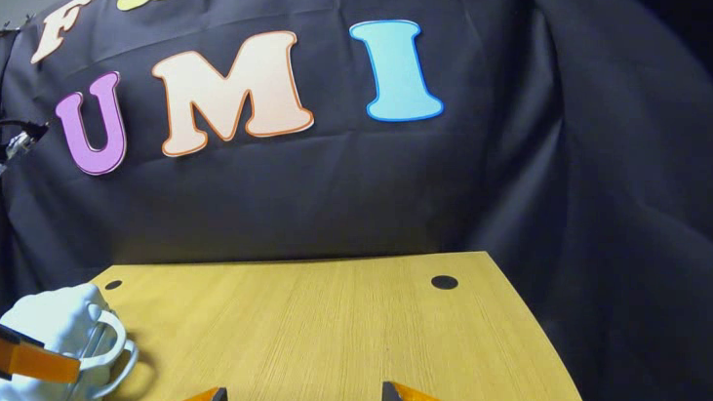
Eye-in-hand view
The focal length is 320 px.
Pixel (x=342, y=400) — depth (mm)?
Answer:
315 mm
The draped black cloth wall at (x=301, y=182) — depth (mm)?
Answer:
694 mm
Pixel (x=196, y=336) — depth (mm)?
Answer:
443 mm
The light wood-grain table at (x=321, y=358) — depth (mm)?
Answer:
398 mm
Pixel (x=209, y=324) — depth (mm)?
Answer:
481 mm
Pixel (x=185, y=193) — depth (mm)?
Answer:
689 mm
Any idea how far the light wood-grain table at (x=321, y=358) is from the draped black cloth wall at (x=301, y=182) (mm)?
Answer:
431 mm
